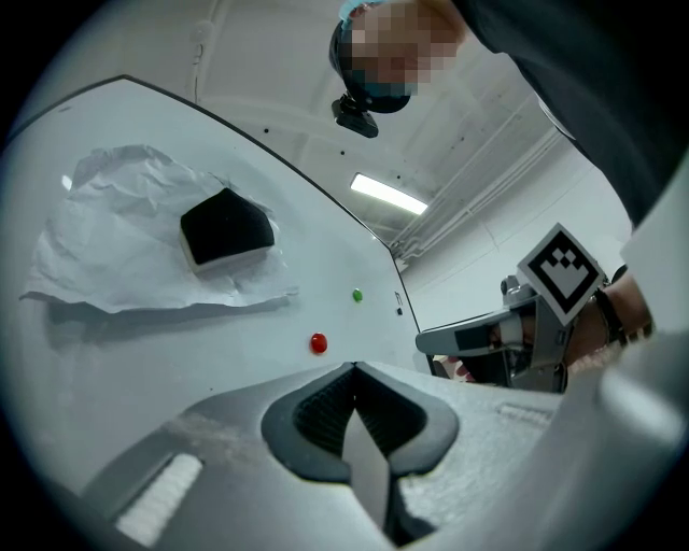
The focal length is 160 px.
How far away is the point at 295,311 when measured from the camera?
0.223 m

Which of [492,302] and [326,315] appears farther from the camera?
[492,302]

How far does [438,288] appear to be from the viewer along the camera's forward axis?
3106 mm

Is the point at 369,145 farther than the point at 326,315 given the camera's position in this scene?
Yes

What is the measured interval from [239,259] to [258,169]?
24.3 centimetres

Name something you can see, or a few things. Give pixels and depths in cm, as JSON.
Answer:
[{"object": "red magnet", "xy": [318, 342], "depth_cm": 22.2}]

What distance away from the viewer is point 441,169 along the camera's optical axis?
7.881 ft

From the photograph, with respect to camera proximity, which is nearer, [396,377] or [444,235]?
[396,377]

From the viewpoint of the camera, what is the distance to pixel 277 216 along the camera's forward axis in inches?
10.85

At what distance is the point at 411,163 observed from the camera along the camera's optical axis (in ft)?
7.435

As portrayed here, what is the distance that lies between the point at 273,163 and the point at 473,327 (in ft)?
1.662

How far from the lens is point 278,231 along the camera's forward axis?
0.819 feet

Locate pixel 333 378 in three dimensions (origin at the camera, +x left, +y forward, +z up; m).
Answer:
(0.008, 0.082, -0.056)

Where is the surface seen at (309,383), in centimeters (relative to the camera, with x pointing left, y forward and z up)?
(2.0, 7.4, -5.5)

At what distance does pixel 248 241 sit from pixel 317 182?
2.643 metres

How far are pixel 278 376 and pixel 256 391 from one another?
0.121m

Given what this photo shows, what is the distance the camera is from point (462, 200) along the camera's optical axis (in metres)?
2.544

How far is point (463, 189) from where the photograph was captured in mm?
2382
